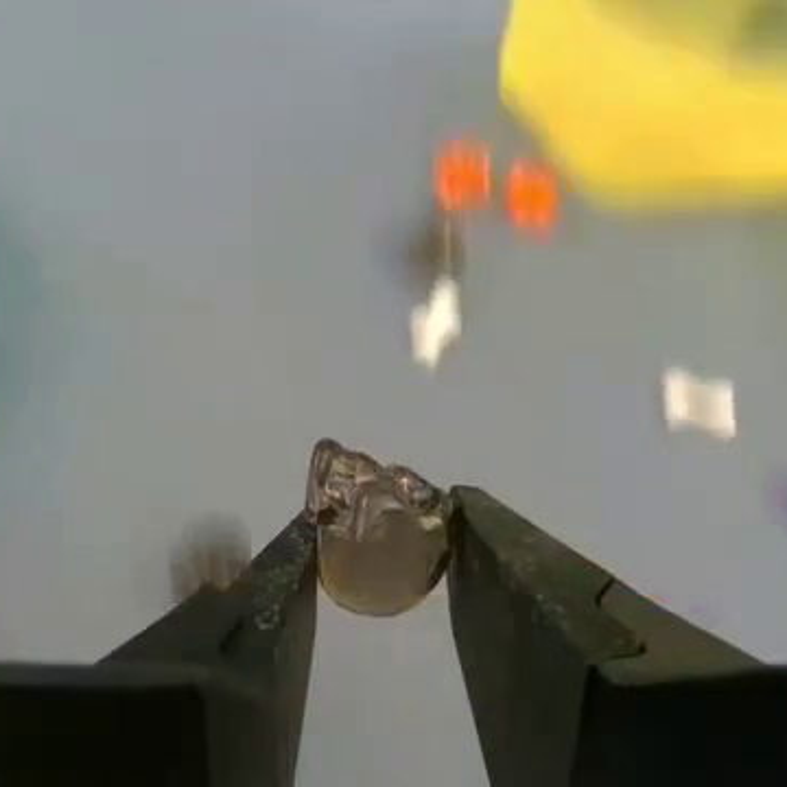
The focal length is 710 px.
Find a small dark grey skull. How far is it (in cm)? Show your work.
Pixel: (377, 532)
Endpoints: (378, 462), (378, 615)
Span in the image = 615 - 462 = 153 px
Actual span ≈ 2.2 cm
Distance = focal length * actual span / span in the image = 710 * 2.2 / 153 = 10.2 cm
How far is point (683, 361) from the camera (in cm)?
26.6
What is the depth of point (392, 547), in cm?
9.9
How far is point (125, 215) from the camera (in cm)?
26.0
